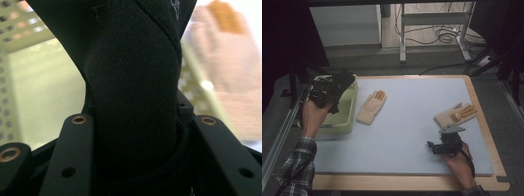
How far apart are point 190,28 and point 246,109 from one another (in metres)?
0.127

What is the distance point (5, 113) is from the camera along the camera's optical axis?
0.204m

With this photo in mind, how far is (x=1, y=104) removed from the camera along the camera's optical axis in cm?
20.3

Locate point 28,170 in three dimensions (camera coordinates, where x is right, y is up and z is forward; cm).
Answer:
(-3.5, -2.5, 5.8)

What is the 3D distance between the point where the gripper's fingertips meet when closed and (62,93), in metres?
0.158

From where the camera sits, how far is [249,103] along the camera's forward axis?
209 mm

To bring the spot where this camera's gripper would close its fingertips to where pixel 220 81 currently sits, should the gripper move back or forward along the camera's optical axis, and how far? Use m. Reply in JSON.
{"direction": "forward", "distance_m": 0.099}

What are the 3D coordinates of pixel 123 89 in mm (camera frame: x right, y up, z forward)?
(-3, 3, 72)

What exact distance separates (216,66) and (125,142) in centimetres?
18.3

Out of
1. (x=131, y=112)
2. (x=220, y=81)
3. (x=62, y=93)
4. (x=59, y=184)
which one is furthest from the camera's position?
(x=62, y=93)

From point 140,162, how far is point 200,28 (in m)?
0.223

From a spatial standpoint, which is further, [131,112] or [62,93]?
[62,93]

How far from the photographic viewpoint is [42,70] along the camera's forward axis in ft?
0.808

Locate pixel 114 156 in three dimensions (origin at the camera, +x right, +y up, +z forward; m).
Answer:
(-0.007, -0.024, 0.074)

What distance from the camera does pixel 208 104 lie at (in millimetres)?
196

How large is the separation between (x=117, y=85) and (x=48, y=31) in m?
0.232

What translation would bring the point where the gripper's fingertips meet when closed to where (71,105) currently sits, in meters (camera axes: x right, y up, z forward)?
(-0.082, -0.008, 0.119)

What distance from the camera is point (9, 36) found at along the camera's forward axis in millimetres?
239

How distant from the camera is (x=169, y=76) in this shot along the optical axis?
74 millimetres

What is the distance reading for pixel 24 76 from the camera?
24.3 centimetres

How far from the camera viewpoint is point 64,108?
9.02 inches

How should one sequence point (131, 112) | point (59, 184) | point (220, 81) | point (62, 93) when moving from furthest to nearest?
point (62, 93)
point (220, 81)
point (131, 112)
point (59, 184)

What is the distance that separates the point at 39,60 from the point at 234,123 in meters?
0.265

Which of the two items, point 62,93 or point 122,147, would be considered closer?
point 122,147

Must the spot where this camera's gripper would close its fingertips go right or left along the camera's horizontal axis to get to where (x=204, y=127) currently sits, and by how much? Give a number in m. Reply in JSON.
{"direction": "right", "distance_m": 0.026}

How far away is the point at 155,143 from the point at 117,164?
0.018 m
